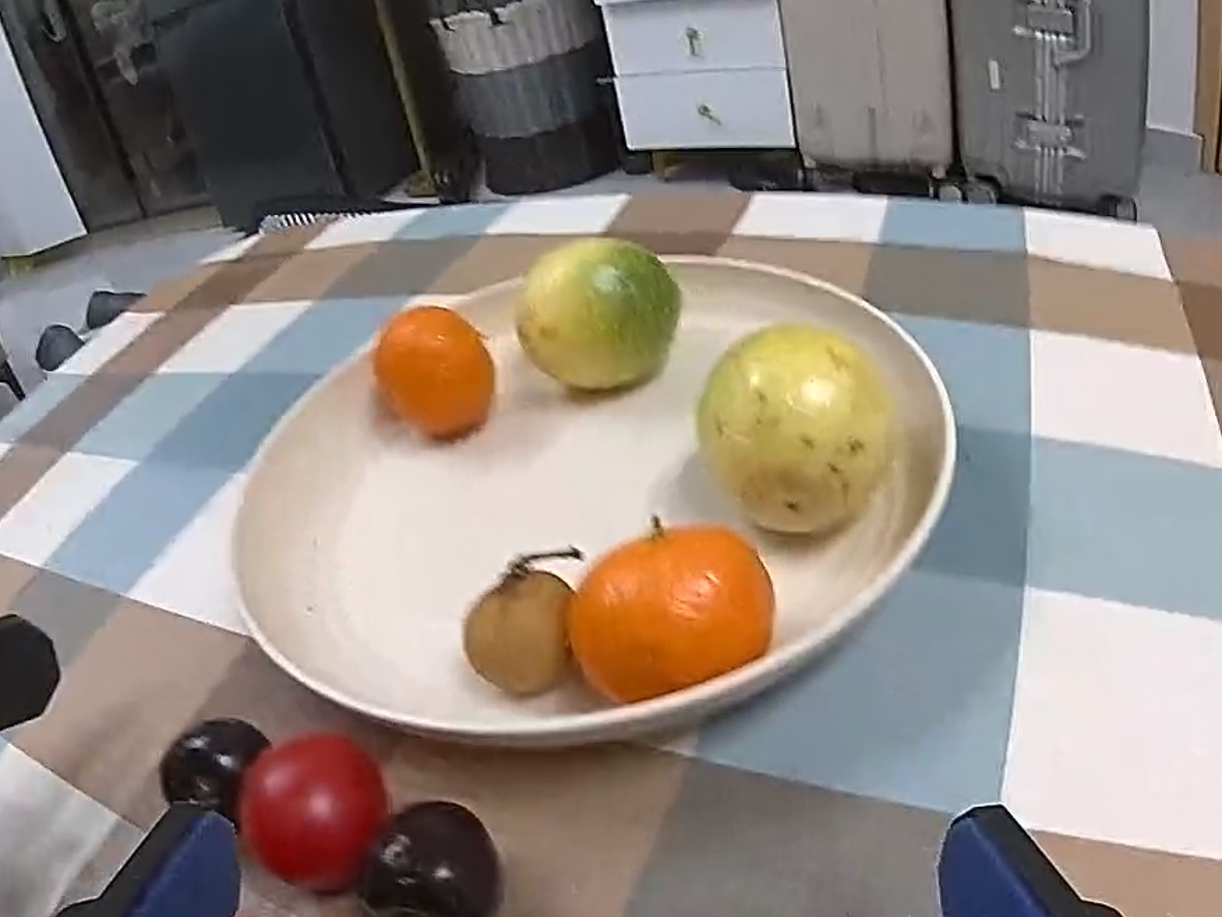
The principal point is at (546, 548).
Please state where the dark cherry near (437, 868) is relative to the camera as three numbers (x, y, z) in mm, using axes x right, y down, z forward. [-28, 52, 145]
